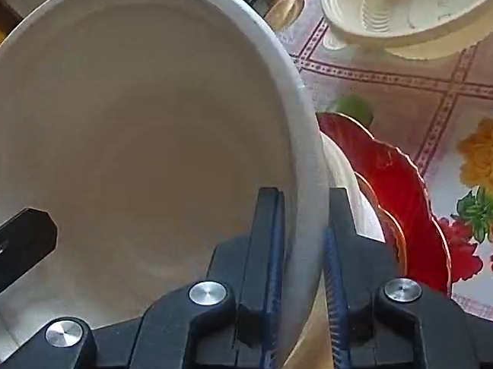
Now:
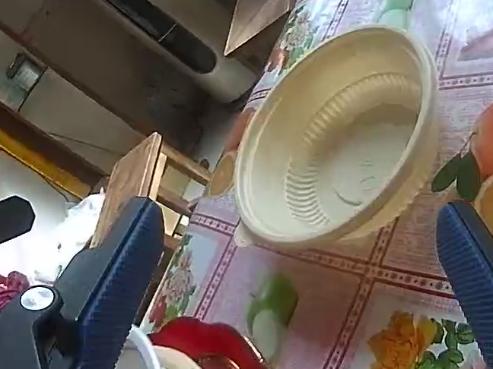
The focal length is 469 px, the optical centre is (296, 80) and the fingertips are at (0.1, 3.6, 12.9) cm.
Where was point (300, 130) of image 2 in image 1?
out of view
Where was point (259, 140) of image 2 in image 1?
out of view
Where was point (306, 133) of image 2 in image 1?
out of view
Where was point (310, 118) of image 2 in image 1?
out of view
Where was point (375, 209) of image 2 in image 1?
[465, 22]
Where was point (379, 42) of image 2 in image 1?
out of view
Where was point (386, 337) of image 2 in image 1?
[475, 140]
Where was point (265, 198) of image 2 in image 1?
[347, 13]
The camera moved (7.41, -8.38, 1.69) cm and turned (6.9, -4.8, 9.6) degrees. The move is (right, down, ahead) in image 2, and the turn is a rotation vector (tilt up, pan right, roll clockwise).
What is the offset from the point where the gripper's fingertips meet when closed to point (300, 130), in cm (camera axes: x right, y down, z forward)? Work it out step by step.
Match in image 1: out of view, so can't triangulate
Estimated depth ≈ 31.9 cm
Right of the camera = (x - centre x) × depth / focal length = (300 - 296) × 31.9 / 469 = 0.3 cm
Down from the camera = (y - centre y) × depth / focal length = (130 - 80) × 31.9 / 469 = 3.4 cm
Offset = (right, down, depth) - fingertips = (0.3, 3.4, 31.9) - (0.1, 3.6, 12.9) = (0.2, -0.2, 19.0) cm
Between the fingers? no
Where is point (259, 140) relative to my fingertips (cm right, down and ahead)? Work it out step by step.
Match in image 1: out of view, so can't triangulate
Estimated depth ≈ 30.6 cm
Right of the camera = (x - centre x) × depth / focal length = (259 - 296) × 30.6 / 469 = -2.4 cm
Down from the camera = (y - centre y) × depth / focal length = (140 - 80) × 30.6 / 469 = 3.9 cm
Offset = (right, down, depth) - fingertips = (-2.4, 3.9, 30.6) - (0.1, 3.6, 12.9) = (-2.5, 0.3, 17.7) cm
Between the fingers? no
